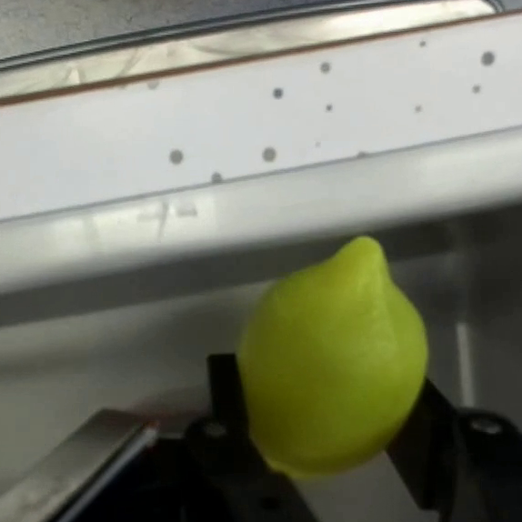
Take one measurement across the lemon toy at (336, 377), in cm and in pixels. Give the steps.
Physical size ≈ 4.3 cm
Edges: (281, 279), (378, 452)
Size in pixels = √((378 − 281)² + (452 − 279)²) = 198 px
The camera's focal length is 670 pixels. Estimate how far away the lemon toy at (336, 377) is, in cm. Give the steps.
Distance from the camera = focal length × physical size / size in pixels = 670 × 4.3 / 198 = 14.6 cm
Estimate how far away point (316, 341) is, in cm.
13.6
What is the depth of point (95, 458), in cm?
11.2
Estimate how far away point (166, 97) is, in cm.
13.6
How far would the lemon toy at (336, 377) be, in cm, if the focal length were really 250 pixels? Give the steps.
Distance from the camera = focal length × physical size / size in pixels = 250 × 4.3 / 198 = 5.4 cm
